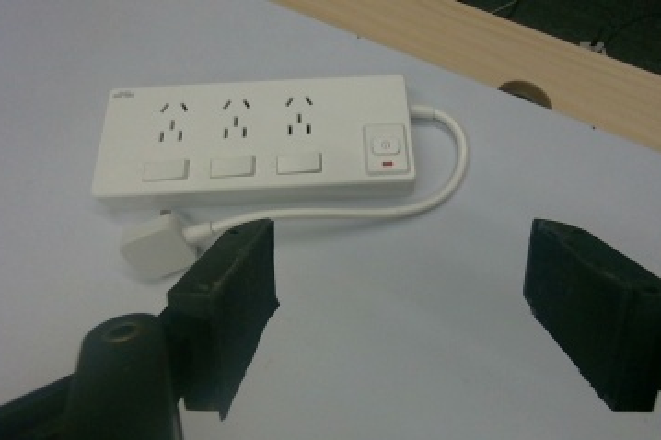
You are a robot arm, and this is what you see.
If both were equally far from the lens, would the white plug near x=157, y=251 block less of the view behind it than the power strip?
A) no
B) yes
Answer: B
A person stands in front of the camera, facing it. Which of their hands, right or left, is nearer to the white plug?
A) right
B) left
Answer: A
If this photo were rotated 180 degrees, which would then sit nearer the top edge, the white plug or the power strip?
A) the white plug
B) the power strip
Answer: A
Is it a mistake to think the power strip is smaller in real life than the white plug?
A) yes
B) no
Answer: A
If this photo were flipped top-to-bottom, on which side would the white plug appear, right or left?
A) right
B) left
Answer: B
